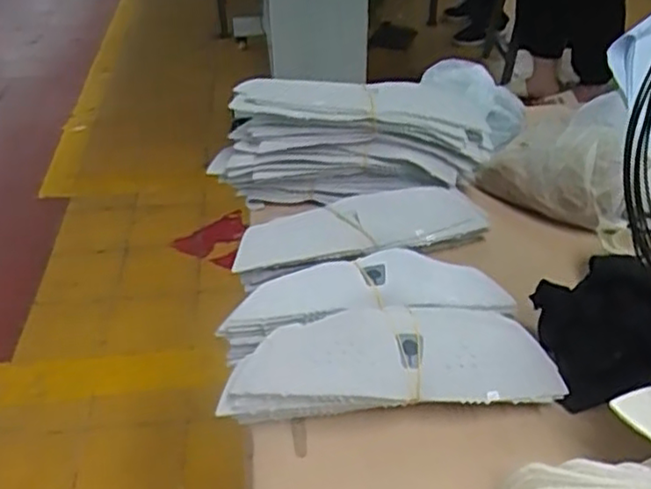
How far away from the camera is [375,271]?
19.69 inches

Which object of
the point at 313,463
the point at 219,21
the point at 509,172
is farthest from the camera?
the point at 219,21

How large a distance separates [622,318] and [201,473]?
1013mm

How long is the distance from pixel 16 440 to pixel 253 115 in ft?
3.45

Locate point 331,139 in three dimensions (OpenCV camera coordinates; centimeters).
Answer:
(0.5, -9.1, 59.7)

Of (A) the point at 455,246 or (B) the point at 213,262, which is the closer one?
(A) the point at 455,246

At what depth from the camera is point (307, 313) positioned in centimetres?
47.5

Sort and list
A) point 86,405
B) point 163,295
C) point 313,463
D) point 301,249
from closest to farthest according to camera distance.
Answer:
point 313,463 → point 301,249 → point 86,405 → point 163,295

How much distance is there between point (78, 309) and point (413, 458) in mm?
1350

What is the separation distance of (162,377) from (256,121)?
1.04 meters

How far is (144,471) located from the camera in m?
1.29

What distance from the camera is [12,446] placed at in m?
1.34

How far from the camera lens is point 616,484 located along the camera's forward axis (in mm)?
361

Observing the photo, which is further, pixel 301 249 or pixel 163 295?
pixel 163 295

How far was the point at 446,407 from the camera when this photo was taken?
448 millimetres

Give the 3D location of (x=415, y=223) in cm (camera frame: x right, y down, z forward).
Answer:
(7.5, -1.7, 56.8)

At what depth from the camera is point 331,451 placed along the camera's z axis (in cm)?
43.3

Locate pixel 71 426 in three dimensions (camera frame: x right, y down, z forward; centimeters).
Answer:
(-50.2, 35.9, 136.3)

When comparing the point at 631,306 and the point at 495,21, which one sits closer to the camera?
the point at 631,306

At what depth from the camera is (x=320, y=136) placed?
59.8cm

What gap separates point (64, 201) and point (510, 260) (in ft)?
5.36

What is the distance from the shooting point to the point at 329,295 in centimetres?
48.1

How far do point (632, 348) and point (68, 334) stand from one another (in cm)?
136.3
